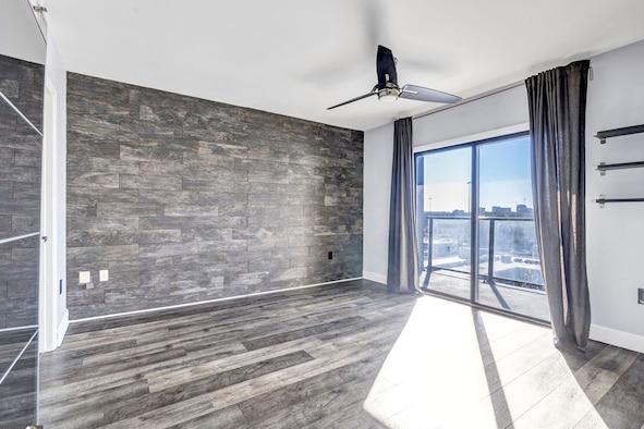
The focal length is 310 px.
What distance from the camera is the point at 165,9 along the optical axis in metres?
2.17

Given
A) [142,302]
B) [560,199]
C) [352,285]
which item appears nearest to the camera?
[560,199]

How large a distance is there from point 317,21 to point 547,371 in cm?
308

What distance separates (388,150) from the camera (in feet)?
16.1

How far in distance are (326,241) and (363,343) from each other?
231 cm

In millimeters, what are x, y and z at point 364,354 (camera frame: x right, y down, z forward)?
(346, 1141, 2510)

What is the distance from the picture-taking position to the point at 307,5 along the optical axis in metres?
2.12

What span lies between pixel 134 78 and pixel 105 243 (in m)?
1.76

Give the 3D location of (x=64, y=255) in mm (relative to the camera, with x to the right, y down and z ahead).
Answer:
(-2489, 398, 2999)

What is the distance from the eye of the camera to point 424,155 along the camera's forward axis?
4.48m

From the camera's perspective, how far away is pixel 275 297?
4.08 metres

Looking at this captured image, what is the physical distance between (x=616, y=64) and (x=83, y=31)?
173 inches

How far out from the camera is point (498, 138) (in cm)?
358

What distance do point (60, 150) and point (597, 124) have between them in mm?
4847

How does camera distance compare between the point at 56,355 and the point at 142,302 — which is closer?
the point at 56,355

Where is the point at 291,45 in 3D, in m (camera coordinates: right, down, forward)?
(-0.26, -1.43, 2.62)

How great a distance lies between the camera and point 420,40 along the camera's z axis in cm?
253

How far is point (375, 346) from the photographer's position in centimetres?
265

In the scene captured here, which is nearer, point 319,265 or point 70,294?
point 70,294

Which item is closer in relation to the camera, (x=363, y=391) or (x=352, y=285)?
(x=363, y=391)

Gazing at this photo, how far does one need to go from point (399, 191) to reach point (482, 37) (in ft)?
7.40

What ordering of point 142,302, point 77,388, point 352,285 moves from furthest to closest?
point 352,285
point 142,302
point 77,388

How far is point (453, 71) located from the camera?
3062 millimetres
